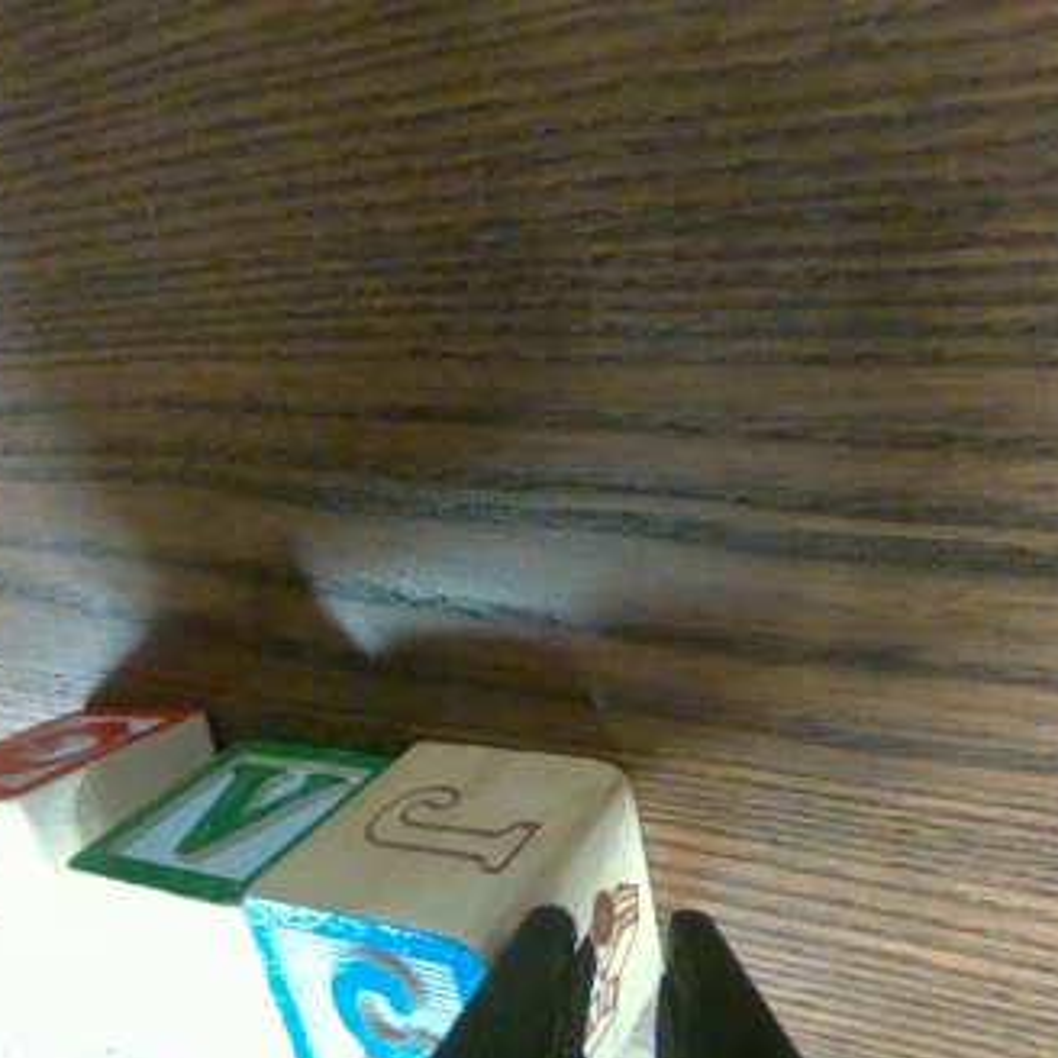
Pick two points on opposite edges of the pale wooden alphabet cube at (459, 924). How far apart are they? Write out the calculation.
True size ≈ 4.1 cm
Edge pixels: (265, 956), (650, 894)
Size in pixels = sqrt((650 - 265)^2 + (956 - 894)^2) = 390 px
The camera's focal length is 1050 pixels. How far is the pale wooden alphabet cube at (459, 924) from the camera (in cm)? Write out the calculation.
Depth = focal length * true size / size in pixels = 1050 * 4.1 / 390 = 11.0 cm
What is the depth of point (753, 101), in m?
0.08
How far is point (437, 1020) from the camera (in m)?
0.10
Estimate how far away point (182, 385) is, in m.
0.12
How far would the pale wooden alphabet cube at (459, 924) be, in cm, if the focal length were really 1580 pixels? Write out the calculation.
Depth = focal length * true size / size in pixels = 1580 * 4.1 / 390 = 16.6 cm
